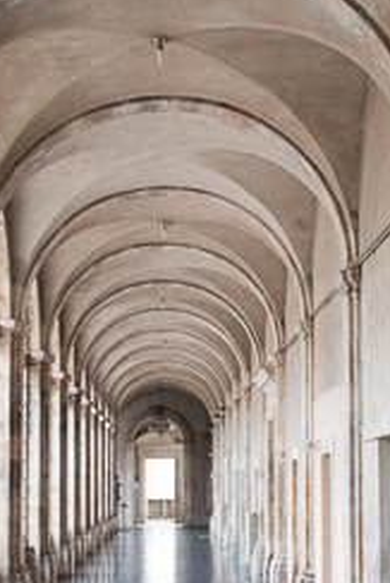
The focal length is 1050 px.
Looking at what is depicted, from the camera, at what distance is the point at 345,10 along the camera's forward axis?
9.29 meters

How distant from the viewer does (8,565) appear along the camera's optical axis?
1522 cm

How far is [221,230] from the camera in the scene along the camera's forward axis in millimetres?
20745

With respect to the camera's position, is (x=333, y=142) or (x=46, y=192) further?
(x=46, y=192)

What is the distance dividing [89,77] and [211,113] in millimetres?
1848

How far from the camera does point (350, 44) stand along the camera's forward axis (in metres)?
10.0

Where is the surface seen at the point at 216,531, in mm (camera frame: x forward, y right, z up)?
(38886, 807, -9027)

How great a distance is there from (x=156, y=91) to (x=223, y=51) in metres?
1.60

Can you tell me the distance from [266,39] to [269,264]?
9.32 metres

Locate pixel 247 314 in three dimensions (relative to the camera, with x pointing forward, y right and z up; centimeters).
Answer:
(2558, 127, -57)

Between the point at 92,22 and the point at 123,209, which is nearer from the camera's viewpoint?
the point at 92,22

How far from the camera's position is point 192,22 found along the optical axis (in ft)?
37.1

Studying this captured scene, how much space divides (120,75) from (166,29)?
1.41 m

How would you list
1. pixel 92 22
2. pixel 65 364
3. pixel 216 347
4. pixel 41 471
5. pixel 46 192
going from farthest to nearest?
pixel 216 347 → pixel 65 364 → pixel 41 471 → pixel 46 192 → pixel 92 22

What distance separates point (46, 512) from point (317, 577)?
23.2 feet

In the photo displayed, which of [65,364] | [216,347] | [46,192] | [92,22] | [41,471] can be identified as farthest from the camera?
[216,347]

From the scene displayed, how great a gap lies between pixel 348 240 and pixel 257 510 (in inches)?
561

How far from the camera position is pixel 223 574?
23.6m

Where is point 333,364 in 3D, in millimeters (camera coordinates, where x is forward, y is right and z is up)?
(14409, 1896, -1008)

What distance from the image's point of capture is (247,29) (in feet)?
38.2

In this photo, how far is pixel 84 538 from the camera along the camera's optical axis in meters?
29.1

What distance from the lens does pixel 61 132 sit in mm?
13213

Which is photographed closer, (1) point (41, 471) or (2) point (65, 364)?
(1) point (41, 471)
